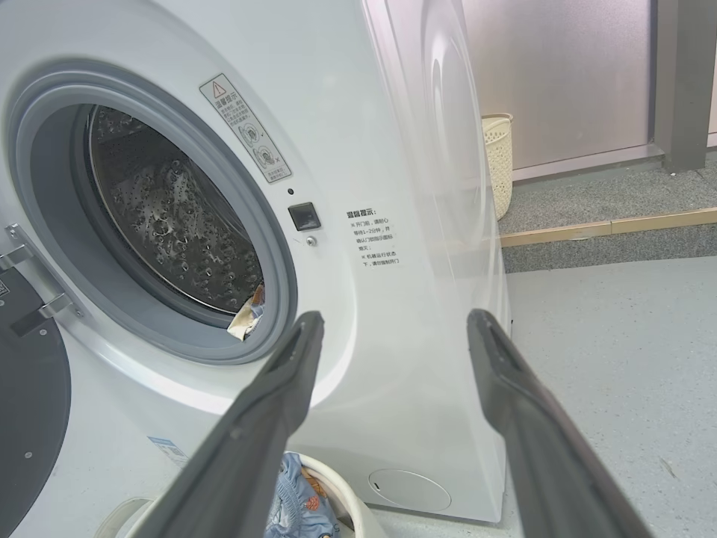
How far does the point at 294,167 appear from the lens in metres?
0.290

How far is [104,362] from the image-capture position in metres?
0.561

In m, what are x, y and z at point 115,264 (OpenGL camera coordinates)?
(-0.327, 0.006, -0.522)

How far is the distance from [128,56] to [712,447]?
2.719 feet

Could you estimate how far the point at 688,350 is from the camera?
0.607m

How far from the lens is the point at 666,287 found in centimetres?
75.0

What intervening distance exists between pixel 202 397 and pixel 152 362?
0.283 ft

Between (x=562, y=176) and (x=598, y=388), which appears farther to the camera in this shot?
(x=562, y=176)

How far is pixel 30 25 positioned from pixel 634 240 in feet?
3.541

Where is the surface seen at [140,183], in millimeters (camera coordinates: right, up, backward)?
(-327, 129, -580)

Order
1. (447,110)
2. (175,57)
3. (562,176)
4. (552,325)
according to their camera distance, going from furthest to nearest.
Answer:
(562,176) → (552,325) → (447,110) → (175,57)

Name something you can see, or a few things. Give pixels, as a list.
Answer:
- cream slatted bin (496, 156)

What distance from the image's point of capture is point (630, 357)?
0.643 metres

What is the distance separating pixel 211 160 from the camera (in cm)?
31.0

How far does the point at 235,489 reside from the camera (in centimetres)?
6.2

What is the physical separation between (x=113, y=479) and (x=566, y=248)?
1208mm

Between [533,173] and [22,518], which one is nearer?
[22,518]

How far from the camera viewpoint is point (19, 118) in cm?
36.3
